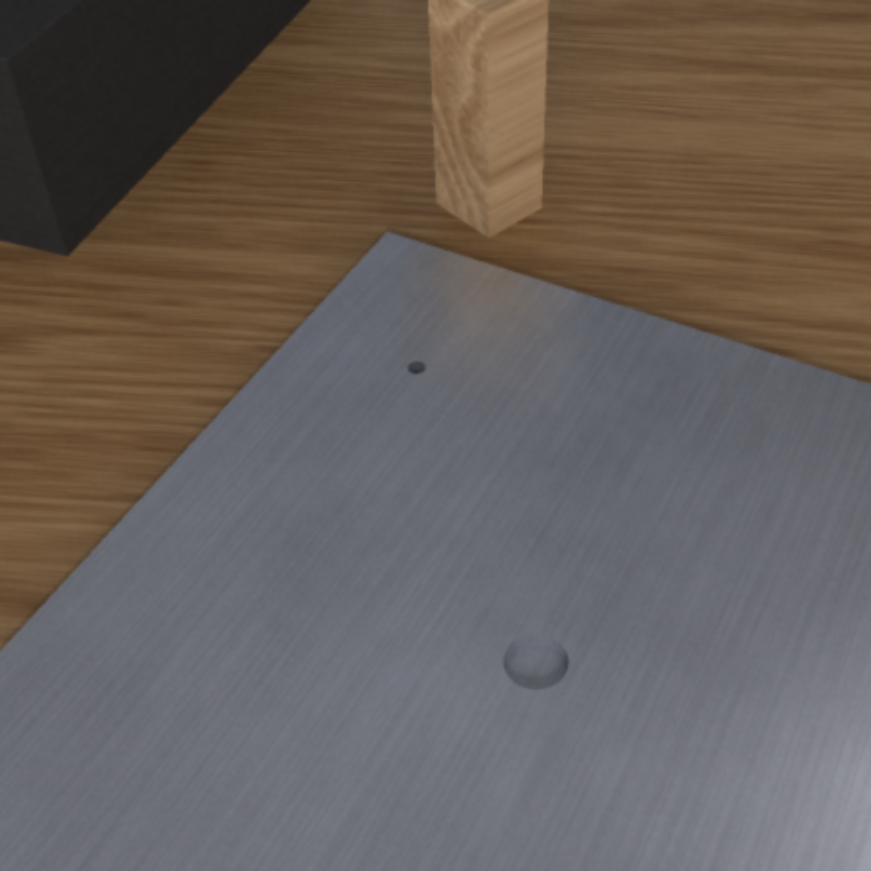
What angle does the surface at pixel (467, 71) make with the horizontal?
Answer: 90 degrees
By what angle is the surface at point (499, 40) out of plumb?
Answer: 0 degrees
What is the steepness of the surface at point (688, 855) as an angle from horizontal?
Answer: 0 degrees
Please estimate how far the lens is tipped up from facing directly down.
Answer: 44 degrees
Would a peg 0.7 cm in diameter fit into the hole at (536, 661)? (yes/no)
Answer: yes
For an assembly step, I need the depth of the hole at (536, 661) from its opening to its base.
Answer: 0.5 cm
